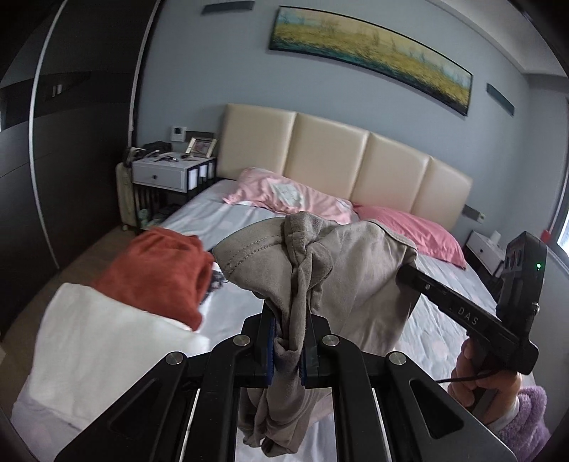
How far back from the lens is point (261, 119)?
1.20 m

How far back from the lens is point (229, 149)?
1.32 m

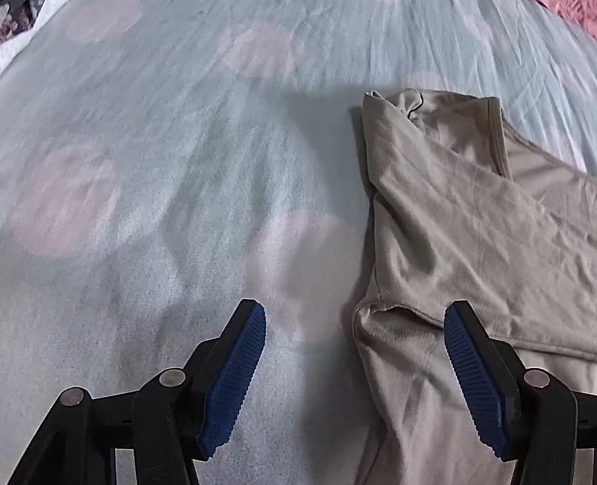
How far back from the lens is point (499, 82)?
0.30 m

How far back from the lens is point (416, 10)?
0.33 m

